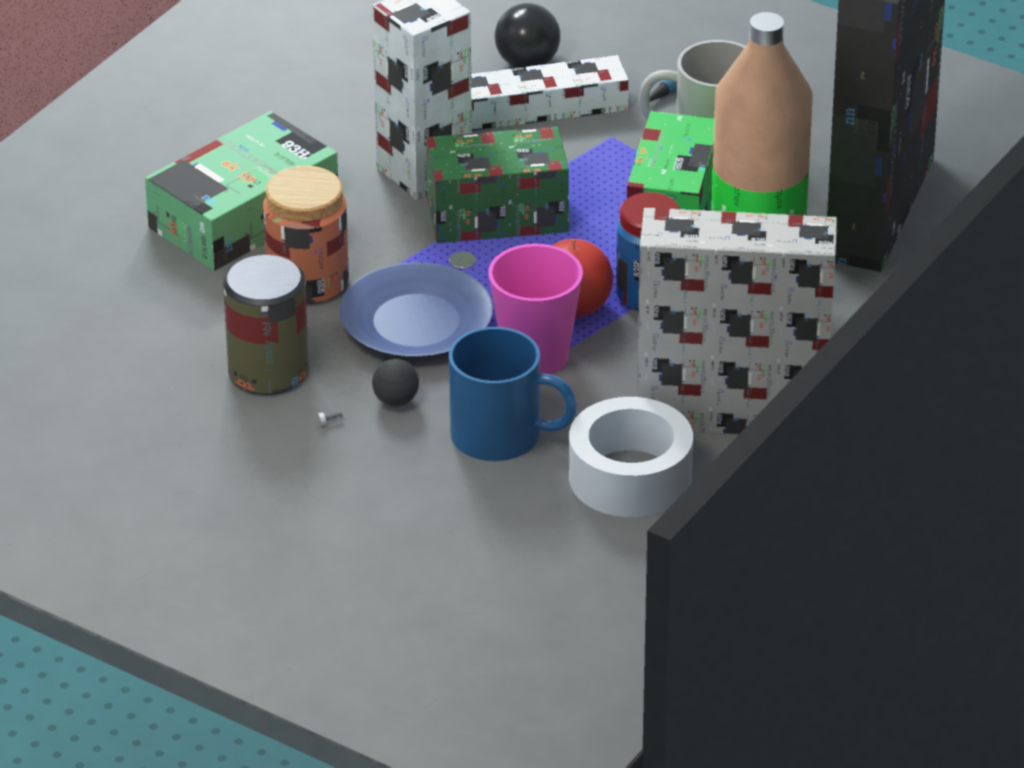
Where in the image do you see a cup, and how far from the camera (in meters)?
[538,298], 3.922 meters

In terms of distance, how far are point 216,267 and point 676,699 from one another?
0.936 meters

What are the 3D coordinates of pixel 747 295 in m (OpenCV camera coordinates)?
(0.207, -0.078, 3.736)

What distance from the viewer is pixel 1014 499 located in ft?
12.407

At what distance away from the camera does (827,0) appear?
598.2 cm

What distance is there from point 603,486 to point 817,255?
275 millimetres

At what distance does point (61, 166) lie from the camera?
416.2cm

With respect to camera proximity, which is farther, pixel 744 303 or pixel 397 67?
pixel 397 67

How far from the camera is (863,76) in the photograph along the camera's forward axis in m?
3.894

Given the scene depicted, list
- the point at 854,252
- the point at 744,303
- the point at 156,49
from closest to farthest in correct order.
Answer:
the point at 744,303 < the point at 854,252 < the point at 156,49

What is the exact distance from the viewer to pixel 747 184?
3.859 meters

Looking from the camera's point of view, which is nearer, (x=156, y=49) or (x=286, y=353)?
(x=286, y=353)

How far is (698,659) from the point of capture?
10.730 feet

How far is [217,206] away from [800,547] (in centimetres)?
86.3

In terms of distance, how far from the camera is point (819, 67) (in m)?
4.291

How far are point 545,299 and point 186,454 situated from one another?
13.81 inches

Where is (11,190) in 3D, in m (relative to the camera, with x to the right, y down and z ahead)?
(-0.485, -0.188, 4.131)

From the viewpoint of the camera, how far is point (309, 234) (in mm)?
3930
